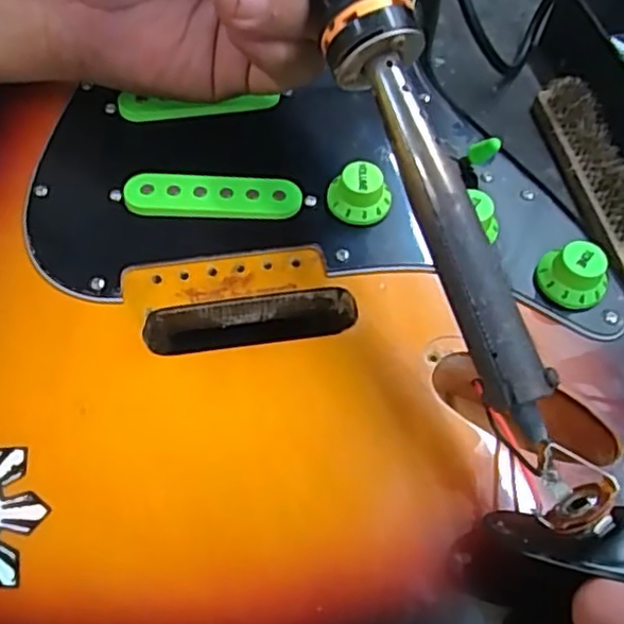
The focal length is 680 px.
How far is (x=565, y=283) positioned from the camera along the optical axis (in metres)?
0.25

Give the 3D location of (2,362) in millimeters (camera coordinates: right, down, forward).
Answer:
(-109, 18, 231)

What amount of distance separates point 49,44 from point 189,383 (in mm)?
142

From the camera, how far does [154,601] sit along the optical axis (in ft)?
0.64

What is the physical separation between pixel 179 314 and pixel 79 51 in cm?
10.6

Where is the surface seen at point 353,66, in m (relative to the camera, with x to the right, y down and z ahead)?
(0.012, -0.074, 0.208)

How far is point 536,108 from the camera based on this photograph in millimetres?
381

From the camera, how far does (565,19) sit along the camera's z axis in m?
0.40

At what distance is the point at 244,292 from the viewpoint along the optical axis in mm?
250

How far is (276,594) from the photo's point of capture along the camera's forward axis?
0.20 metres

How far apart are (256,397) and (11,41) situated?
0.557 feet

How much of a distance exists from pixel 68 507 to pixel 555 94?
0.31m

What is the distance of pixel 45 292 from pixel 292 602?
0.14m

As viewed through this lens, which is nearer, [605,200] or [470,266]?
[470,266]

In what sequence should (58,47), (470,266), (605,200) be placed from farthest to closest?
(605,200), (58,47), (470,266)

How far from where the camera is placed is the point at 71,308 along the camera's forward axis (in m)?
0.24

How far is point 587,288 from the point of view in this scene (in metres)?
0.25

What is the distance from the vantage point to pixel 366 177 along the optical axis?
260mm

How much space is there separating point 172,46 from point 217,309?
0.325 ft

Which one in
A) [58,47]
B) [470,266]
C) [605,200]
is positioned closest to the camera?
[470,266]

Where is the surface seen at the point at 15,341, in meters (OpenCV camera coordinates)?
(-0.106, 0.011, 0.236)

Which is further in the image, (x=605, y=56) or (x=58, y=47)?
(x=605, y=56)
